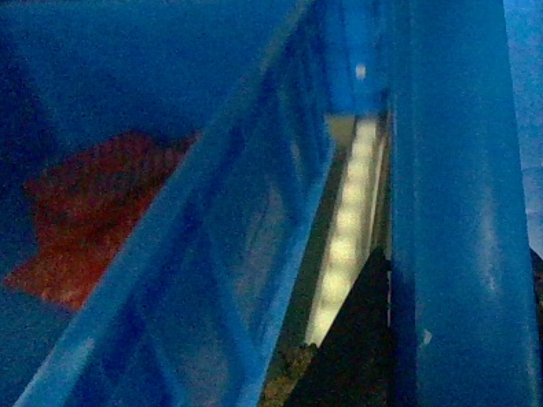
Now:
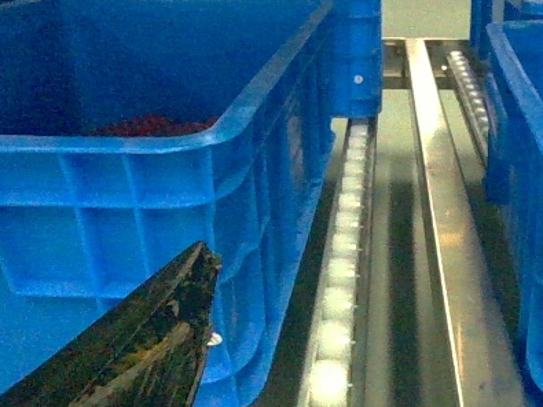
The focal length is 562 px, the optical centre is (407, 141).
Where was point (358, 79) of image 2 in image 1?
[360, 71]
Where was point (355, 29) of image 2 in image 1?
[350, 15]
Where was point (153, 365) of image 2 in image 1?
on the gripper
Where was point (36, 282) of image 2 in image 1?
out of view
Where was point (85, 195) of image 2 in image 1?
out of view
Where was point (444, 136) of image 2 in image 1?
hidden
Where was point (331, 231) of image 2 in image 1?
[320, 300]
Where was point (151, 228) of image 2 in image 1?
out of view
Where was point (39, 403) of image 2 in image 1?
on the gripper
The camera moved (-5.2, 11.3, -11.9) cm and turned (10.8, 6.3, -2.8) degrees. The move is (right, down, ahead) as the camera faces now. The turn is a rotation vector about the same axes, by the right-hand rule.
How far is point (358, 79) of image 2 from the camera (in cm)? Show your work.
In image 1: (360, 71)
Lens distortion: small
With the camera's turn undone = (360, 71) rotated by (-10.8, -6.3, 2.8) degrees = (298, 173)
Disparity in y = 173 - 79 = 94 px
Pixels from centre = 173 - 141 = 32 px
Depth = (focal length × move down - pixels from centre × move ahead) / disparity = (562 × 11.3 - 32 × (-11.9)) / 94 = (6350.6 - (-380.8)) / 94 = 6731.4 / 94 = 71.6 cm
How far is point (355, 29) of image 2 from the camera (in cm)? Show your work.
In image 1: (350, 15)
Lens distortion: small
With the camera's turn undone = (350, 15) rotated by (-10.8, -6.3, 2.8) degrees = (292, 118)
Disparity in y = 118 - 29 = 89 px
Pixels from centre = 118 - 141 = -23 px
Depth = (focal length × move down - pixels from centre × move ahead) / disparity = (562 × 11.3 - (-23) × (-11.9)) / 89 = (6350.6 - 273.7) / 89 = 6076.9 / 89 = 68.3 cm
